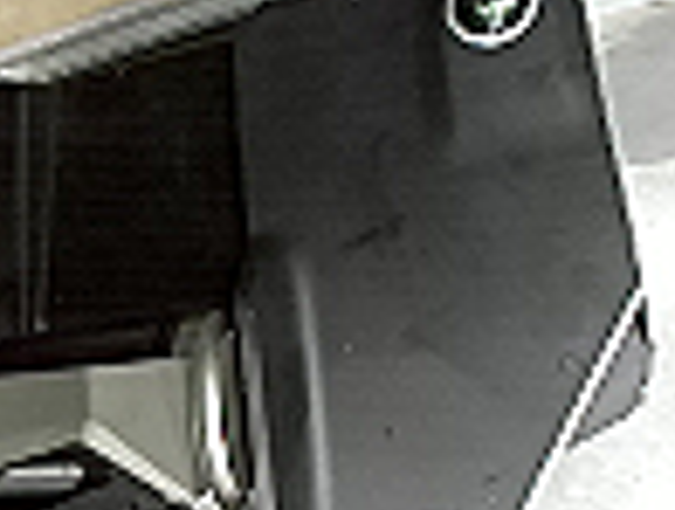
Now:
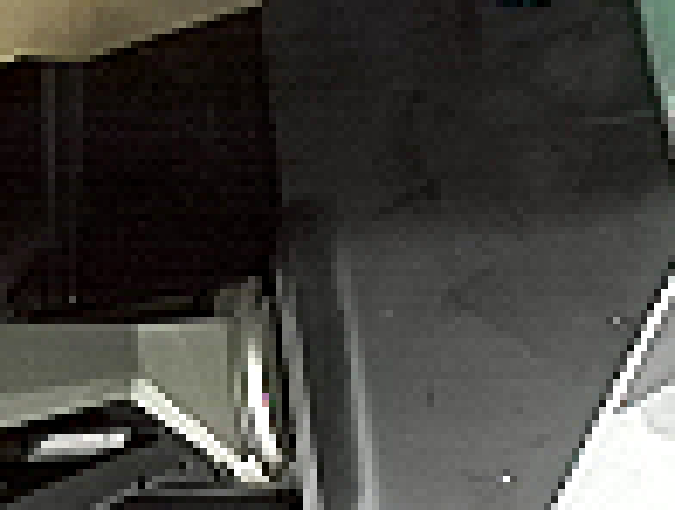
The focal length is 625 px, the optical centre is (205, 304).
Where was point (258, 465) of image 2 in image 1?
[216, 501]
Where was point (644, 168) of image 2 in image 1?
[595, 215]
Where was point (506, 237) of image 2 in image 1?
[464, 277]
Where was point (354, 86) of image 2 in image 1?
[322, 122]
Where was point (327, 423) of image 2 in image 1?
[286, 456]
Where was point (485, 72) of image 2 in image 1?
[448, 114]
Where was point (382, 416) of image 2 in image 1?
[340, 450]
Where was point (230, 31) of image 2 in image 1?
[203, 61]
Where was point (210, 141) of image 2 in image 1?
[179, 170]
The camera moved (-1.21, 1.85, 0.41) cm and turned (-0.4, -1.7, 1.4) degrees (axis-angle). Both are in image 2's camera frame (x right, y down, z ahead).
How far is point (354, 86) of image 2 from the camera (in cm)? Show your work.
Same point in image 1: (322, 122)
Lens distortion: small
Corrected for the turn = (322, 122) rotated by (0.4, 1.7, -1.4) degrees = (337, 113)
Shift in y = 113 − 86 = 27 px
Pixels from centre = 113 − 304 = -191 px
Depth = (focal length × move down − pixels from centre × move ahead) ÷ shift = (625 × 1.85 − (-191) × 0.41) ÷ 27 = (1156.25 − (-78.31)) ÷ 27 = 1234.56 ÷ 27 = 45.7 cm
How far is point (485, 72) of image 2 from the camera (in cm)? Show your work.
Same point in image 1: (448, 114)
Lens distortion: small
Corrected for the turn = (448, 114) rotated by (0.4, 1.7, -1.4) degrees = (465, 101)
Shift in y = 101 − 72 = 29 px
Pixels from centre = 101 − 304 = -203 px
Depth = (focal length × move down − pixels from centre × move ahead) ÷ shift = (625 × 1.85 − (-203) × 0.41) ÷ 29 = (1156.25 − (-83.23)) ÷ 29 = 1239.48 ÷ 29 = 42.7 cm
